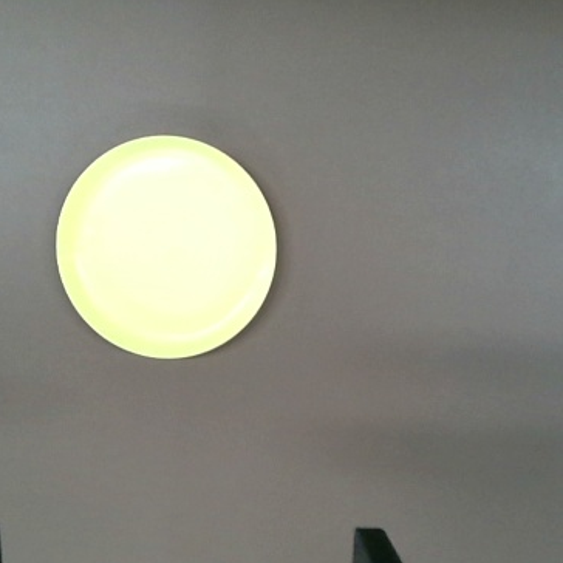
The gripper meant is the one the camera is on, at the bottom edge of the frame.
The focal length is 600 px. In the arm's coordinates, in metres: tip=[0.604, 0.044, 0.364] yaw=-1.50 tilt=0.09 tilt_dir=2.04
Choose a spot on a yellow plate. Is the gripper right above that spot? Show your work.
Yellow plate: at (166, 226)
Where the gripper would land: (239, 330)
Error right in the picture ≈ -0.062 m
Error up in the picture ≈ 0.089 m
Picture right, in the arm's axes = (cos(yaw), sin(yaw)) = (cos(-1.50), sin(-1.50)) = (0.071, -0.997)
Picture up, in the arm's axes = (-sin(yaw), cos(yaw)) = (0.997, 0.071)
Move = error right × picture right + error up × picture up = -0.062 × (0.071, -0.997) + 0.089 × (0.997, 0.071) = (0.084, 0.068) m
New position = tip + move = (0.604, 0.044) + (0.084, 0.068) = (0.688, 0.112) m
Length of the move = √(0.084² + 0.068²) = 0.108 m
Lined up (within 0.02 m)? 0.108 ≥ 0.02, so no
